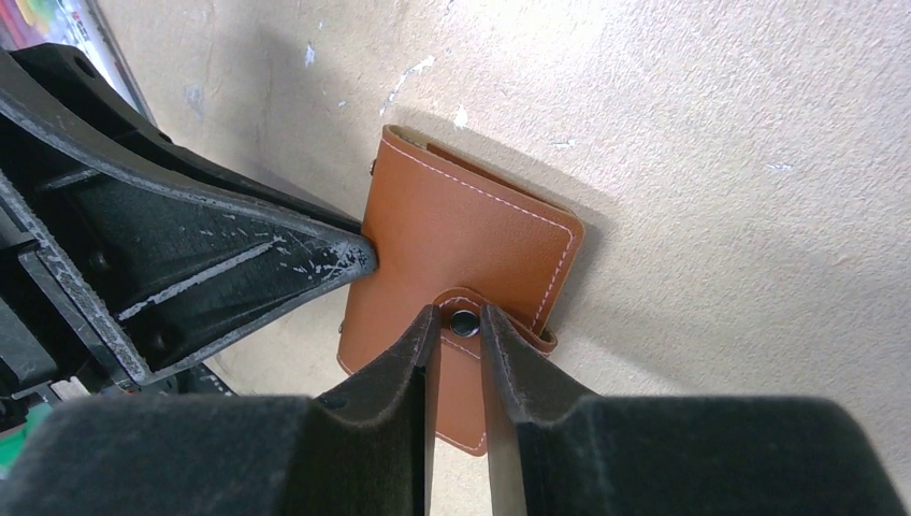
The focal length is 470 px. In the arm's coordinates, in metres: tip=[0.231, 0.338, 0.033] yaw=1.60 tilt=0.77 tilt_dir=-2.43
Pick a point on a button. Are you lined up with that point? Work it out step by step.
Button: at (463, 323)
Going straight down, the gripper lands at: (466, 308)
Offset right in the picture ≈ -0.001 m
Offset up in the picture ≈ -0.005 m
Picture right, in the arm's axes = (cos(yaw), sin(yaw)) = (cos(1.60), sin(1.60)) = (-0.029, 1.000)
Picture up, in the arm's axes = (-sin(yaw), cos(yaw)) = (-1.000, -0.029)
Move = offset right * picture right + offset up * picture up = -0.001 * (-0.029, 1.000) + (-0.005) * (-1.000, -0.029) = (0.005, -0.001) m
Goal = tip + move = (0.231, 0.338) + (0.005, -0.001) = (0.236, 0.337) m
Distance to move = sqrt(0.005^2 + (-0.001)^2) = 0.005 m
Lined up (within 0.02 m)? 0.005 < 0.02, so yes
